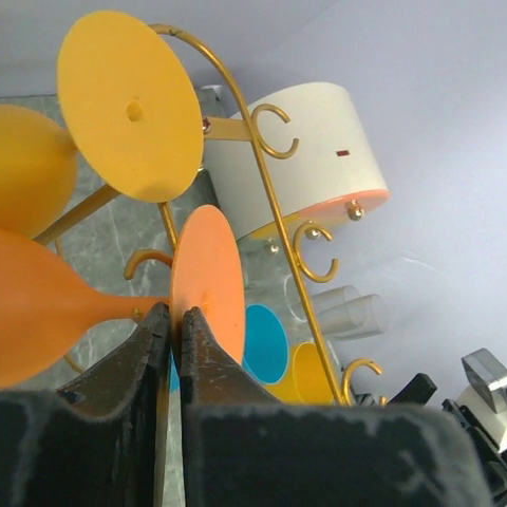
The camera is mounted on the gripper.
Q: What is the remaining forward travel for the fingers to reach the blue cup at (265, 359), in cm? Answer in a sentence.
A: The remaining forward travel before the fingers are even with the blue cup at (265, 359) is 14.6 cm.
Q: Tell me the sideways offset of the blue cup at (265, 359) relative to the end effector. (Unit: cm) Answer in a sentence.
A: Relative to the jaws, the side-to-side position of the blue cup at (265, 359) is 7.9 cm to the right.
